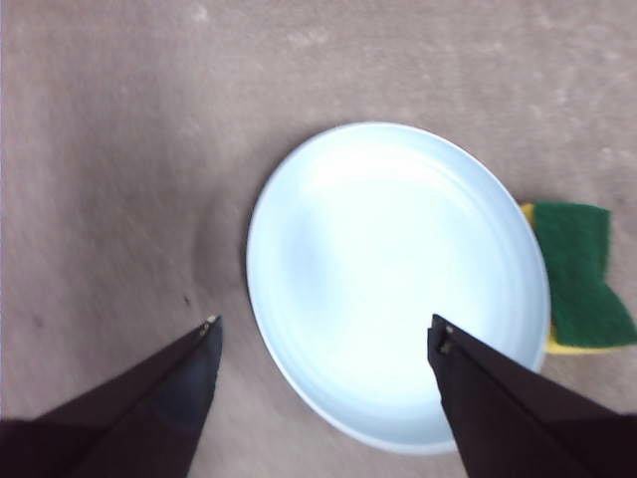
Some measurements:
The remaining forward travel before the fingers are even with the plate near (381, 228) is 18 centimeters.
The axial distance from the jaws to the sponge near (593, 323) is 16 centimeters.
The off-center distance of the plate from the gripper centerline is 4 centimeters to the right.
Aligning the TCP with the sponge requires a shift to the right.
